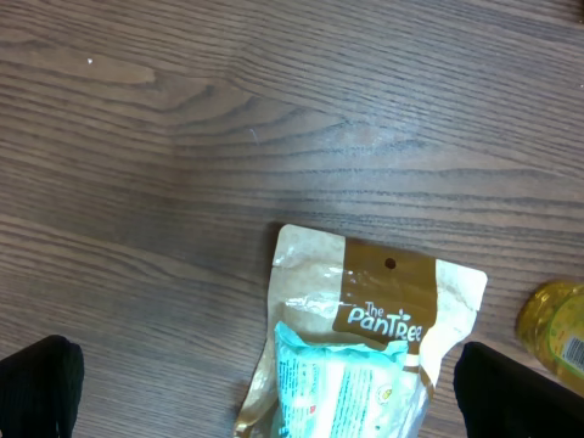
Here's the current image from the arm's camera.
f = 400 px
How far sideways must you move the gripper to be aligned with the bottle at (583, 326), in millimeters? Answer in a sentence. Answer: For the fingers to line up with the bottle at (583, 326), the hand should shift 190 millimeters right.
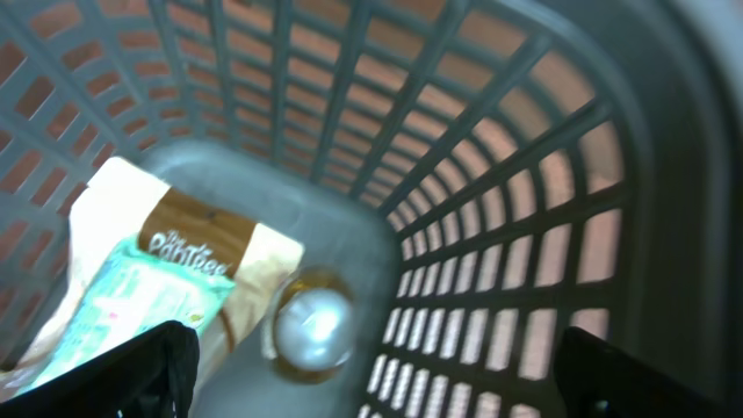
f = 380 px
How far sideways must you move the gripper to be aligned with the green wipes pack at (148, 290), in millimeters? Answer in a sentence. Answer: For the fingers to line up with the green wipes pack at (148, 290), the hand should shift 138 millimeters left.
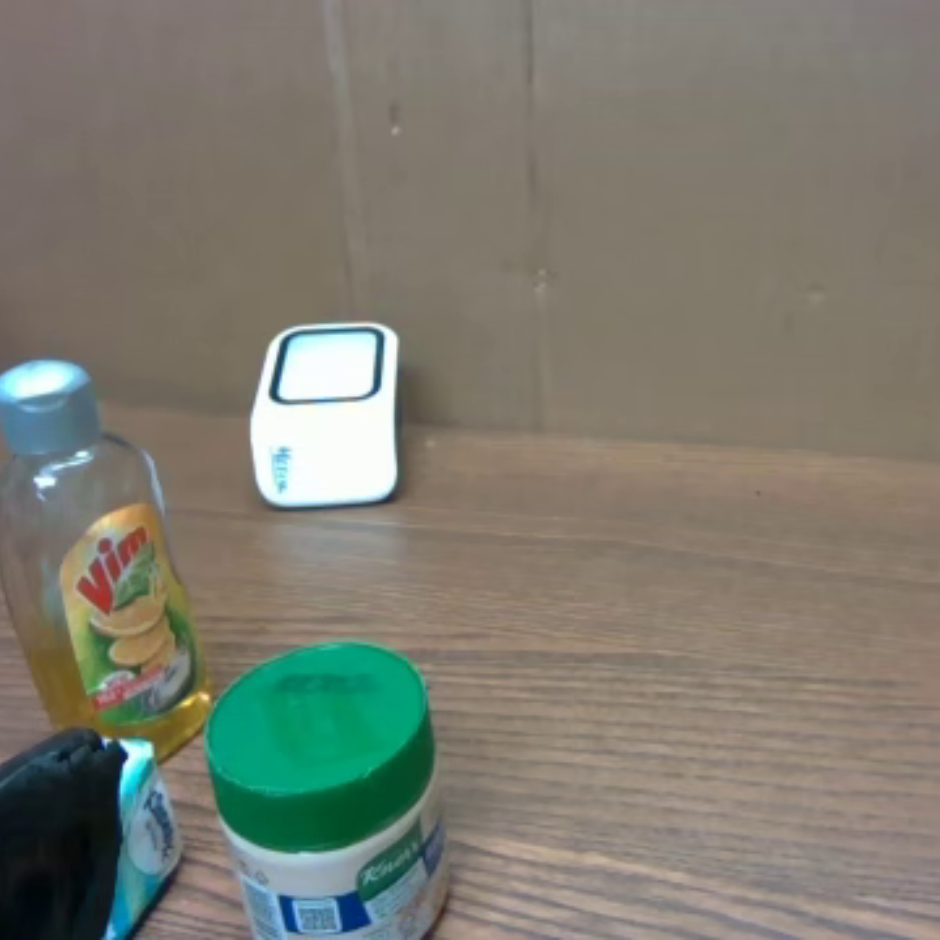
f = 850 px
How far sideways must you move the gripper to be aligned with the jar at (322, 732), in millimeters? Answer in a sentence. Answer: For the fingers to line up with the jar at (322, 732), the hand should shift 72 millimeters left.
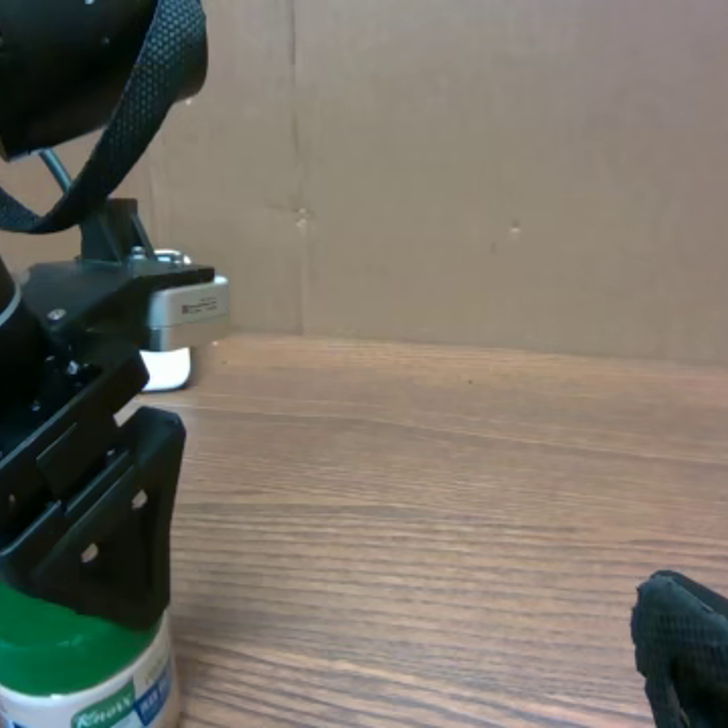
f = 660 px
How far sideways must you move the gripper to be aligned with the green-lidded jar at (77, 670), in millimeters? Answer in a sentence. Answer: For the fingers to line up with the green-lidded jar at (77, 670), the hand should shift 82 millimeters left.
